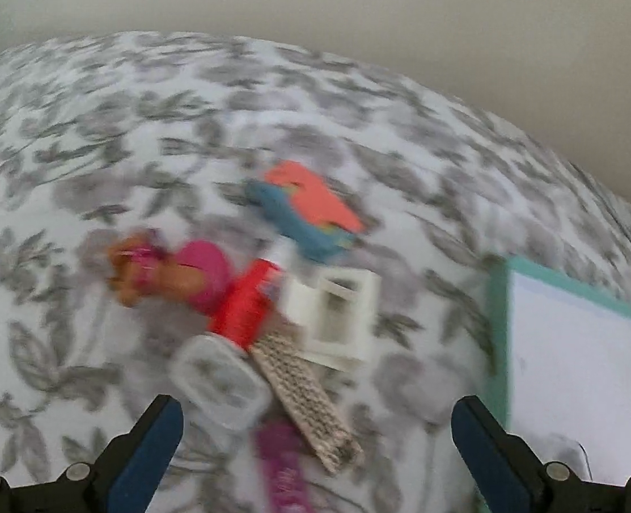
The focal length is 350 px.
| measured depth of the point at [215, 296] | 17.4 cm |
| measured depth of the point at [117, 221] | 21.5 cm |
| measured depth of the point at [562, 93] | 33.3 cm |
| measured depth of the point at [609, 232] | 30.4 cm |
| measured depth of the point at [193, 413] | 16.1 cm |
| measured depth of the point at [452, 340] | 20.5 cm |
